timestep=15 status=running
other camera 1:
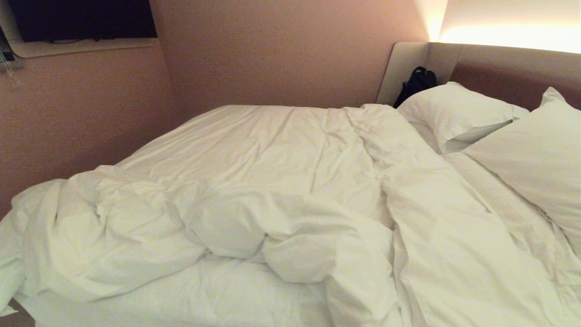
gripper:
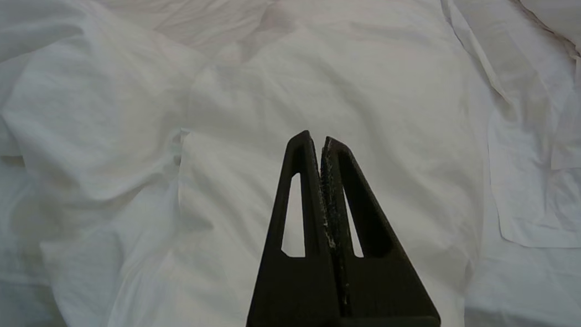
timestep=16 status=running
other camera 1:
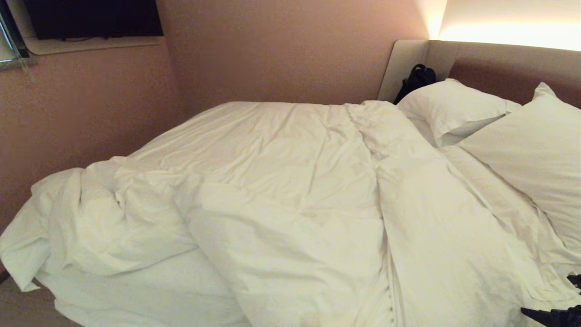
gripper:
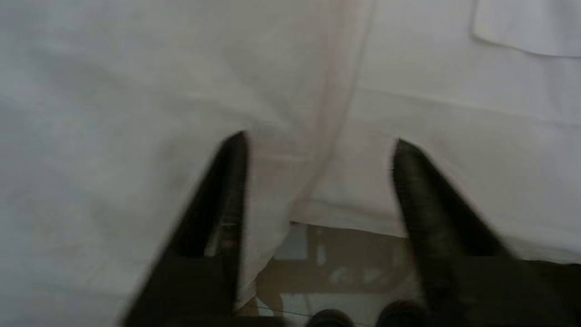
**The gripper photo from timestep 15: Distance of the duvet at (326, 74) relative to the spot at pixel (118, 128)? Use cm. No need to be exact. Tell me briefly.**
~24 cm

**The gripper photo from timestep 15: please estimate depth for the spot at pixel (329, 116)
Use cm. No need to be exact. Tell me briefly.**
38 cm from the camera.

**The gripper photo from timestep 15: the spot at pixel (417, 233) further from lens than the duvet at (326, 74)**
No.

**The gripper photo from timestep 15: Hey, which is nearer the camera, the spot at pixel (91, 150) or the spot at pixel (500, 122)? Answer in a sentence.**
The spot at pixel (91, 150) is closest.

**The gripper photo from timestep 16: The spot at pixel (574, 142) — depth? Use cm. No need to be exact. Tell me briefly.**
About 16 cm.

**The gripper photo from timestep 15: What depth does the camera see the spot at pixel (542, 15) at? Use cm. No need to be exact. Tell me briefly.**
Close to 59 cm.

